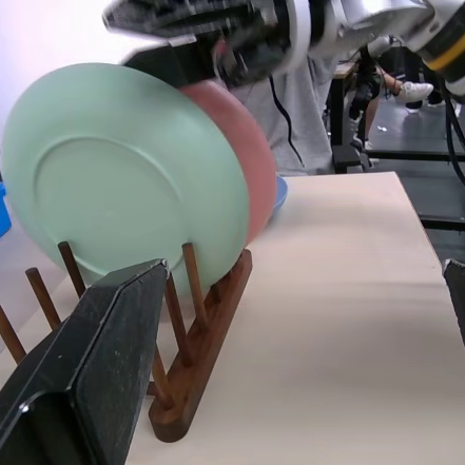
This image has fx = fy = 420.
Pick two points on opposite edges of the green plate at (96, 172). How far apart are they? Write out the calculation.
Actual size ~ 18.0 cm
Opposite edges: (2, 161), (246, 191)
Size in pixels = sqrt((246 - 2)**2 + (191 - 161)**2) = 246 px
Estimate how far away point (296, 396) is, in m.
0.293
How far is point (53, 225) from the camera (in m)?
0.315
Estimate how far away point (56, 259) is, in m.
0.340
